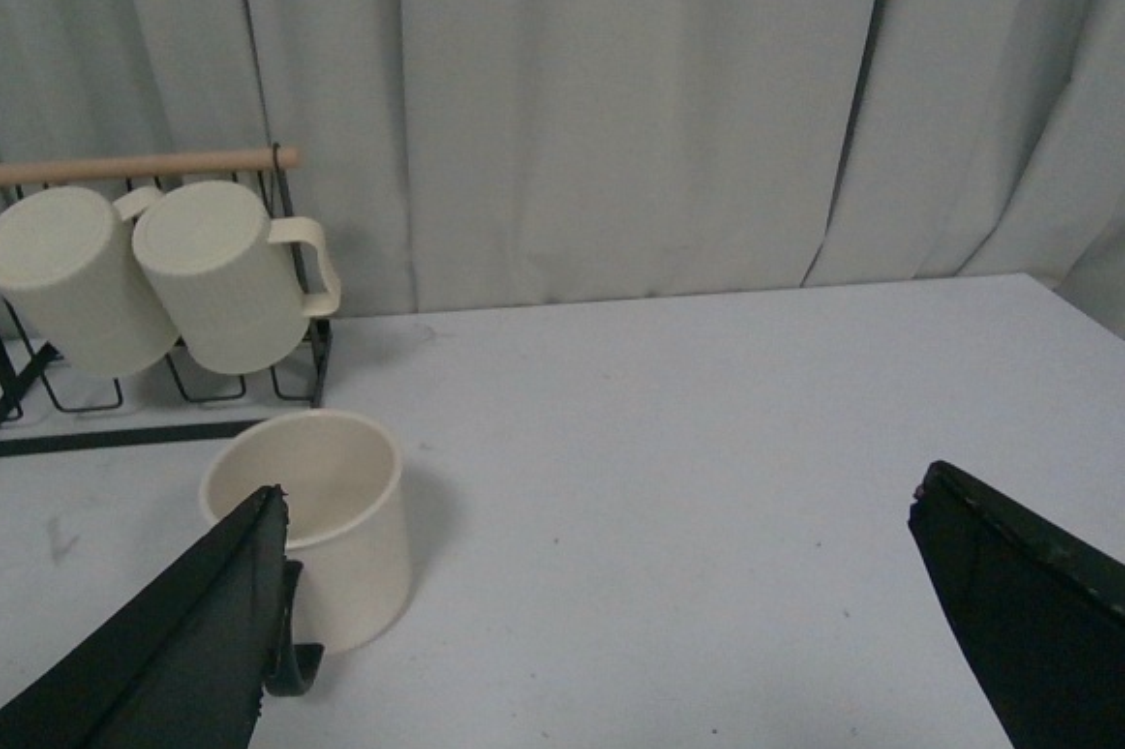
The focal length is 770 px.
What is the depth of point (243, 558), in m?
0.08
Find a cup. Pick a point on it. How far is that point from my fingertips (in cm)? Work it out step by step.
Where the fingertips would meet: at (566, 490), depth: about 10.0 cm
Cup: at (335, 463), depth: about 41.9 cm
Ahead = object depth - fingertip depth = 41.9 - 10.0 = 31.9 cm
Right of the fingertips: about -10.0 cm
Down from the fingertips: about 5.7 cm
Total distance = sqrt(ahead^2 + right^2 + down^2) = sqrt(31.9^2 + (-10.0)^2 + 5.7^2) = 33.9 cm
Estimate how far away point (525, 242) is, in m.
0.62
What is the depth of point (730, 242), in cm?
64.0
